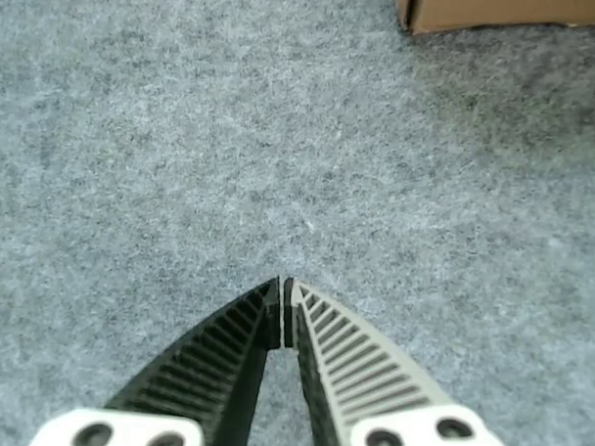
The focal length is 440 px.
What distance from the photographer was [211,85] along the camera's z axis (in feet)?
0.499

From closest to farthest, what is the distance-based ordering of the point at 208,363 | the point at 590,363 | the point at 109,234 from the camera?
the point at 208,363 < the point at 590,363 < the point at 109,234

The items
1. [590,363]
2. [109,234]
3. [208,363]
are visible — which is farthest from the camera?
[109,234]

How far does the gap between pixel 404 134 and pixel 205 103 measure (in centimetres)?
6.8

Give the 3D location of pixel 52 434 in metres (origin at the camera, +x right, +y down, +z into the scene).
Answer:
(-0.038, 0.033, 0.070)

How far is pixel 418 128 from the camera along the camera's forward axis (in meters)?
0.142

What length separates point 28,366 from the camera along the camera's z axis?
0.147 m

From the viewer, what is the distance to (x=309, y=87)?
0.148 meters

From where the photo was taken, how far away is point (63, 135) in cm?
15.6

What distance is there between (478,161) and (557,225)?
30 mm

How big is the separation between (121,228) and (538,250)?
0.133 meters

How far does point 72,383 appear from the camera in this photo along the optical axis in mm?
145

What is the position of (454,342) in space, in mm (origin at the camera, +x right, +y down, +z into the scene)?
(47, 36, 133)

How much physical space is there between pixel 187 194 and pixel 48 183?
0.164 ft

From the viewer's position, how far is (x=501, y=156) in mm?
138

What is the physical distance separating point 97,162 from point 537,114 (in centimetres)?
14.5

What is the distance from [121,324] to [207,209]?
47 millimetres

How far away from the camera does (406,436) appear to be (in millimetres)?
70

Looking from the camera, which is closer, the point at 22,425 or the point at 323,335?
the point at 323,335

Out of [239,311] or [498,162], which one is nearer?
[239,311]

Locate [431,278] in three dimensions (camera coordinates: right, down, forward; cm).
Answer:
(4.1, 1.7, 13.6)

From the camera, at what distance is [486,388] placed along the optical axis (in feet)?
0.427
